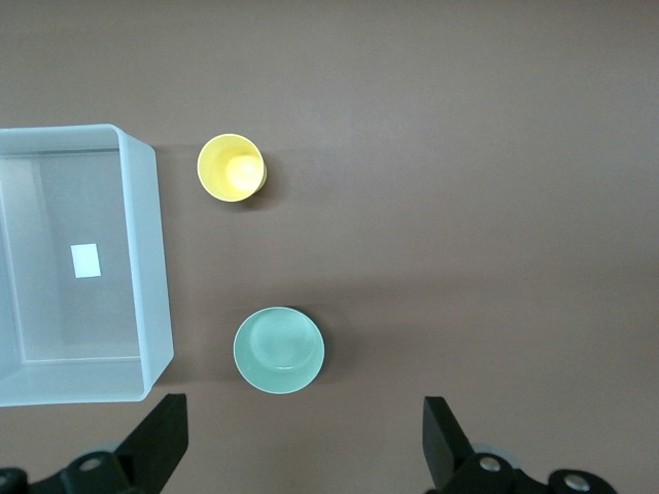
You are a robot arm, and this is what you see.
Determine the axial distance between the fingertips and the yellow cup. No need to be exact. Approximately 373 millimeters
Question for the scene: gripper goes 240 millimeters ahead in its facing direction — is the small pale mint-green bowl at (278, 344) still beyond it? Reply YES or NO. YES
Based on the wrist camera, what up or down move of the end effector aligns it with the yellow cup? No need to be exact. 137 millimeters up
Please report the left/right offset of the small pale mint-green bowl from the gripper. No need to be exact. 68 millimeters left
